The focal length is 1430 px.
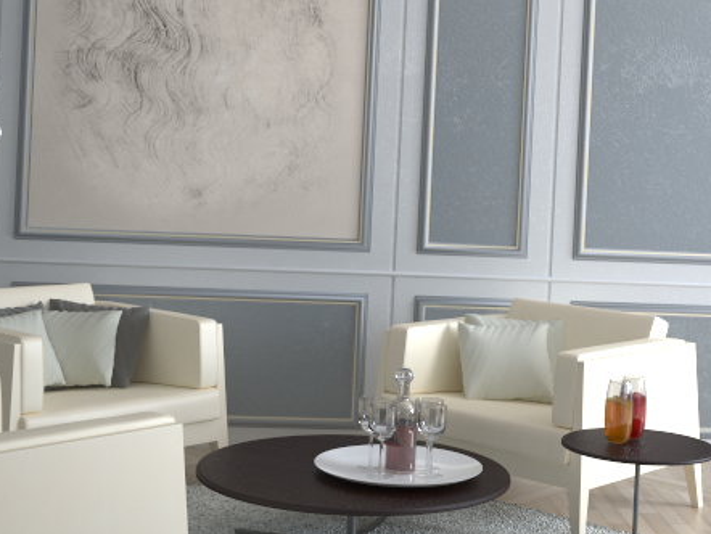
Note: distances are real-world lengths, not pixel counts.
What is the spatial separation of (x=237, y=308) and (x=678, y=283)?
1654 millimetres

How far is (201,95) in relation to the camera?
5229mm

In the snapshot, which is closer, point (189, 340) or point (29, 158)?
point (189, 340)

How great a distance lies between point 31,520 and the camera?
113 inches

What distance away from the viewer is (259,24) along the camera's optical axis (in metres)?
5.21

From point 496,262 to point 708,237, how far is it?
82cm

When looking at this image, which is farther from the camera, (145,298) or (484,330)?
(145,298)

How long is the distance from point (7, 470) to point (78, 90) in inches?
103

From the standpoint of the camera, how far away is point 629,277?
536 cm

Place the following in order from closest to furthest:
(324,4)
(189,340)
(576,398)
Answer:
(576,398), (189,340), (324,4)

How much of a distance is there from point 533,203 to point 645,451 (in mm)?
1723

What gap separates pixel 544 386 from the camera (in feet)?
15.5

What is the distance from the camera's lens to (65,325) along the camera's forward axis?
471cm

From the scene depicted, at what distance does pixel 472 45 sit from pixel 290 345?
4.26 ft

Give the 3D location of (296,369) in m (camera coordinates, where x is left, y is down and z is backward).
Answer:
(0.21, 0.37, -5.34)

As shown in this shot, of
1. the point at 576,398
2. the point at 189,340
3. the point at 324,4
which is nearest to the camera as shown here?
the point at 576,398

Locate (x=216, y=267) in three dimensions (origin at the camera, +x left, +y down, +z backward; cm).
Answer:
(51, 0, -529)

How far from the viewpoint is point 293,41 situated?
522 centimetres

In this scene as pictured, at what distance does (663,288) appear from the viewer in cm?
537

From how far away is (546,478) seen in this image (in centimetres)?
428

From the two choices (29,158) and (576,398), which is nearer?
(576,398)

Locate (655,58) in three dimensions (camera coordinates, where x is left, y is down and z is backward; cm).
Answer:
(-113, -78, -528)

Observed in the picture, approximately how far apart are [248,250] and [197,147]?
423mm
